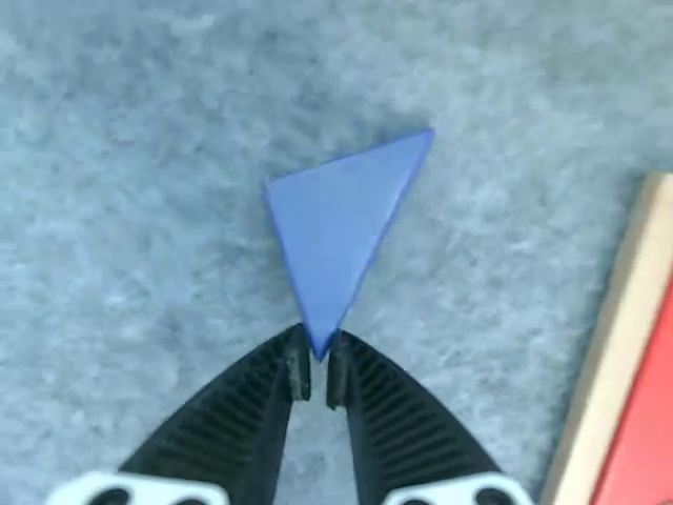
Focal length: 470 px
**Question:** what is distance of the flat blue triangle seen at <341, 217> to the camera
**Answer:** 0.120 m

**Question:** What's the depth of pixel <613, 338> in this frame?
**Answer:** 0.130 m

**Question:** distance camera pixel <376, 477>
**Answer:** 0.082 m

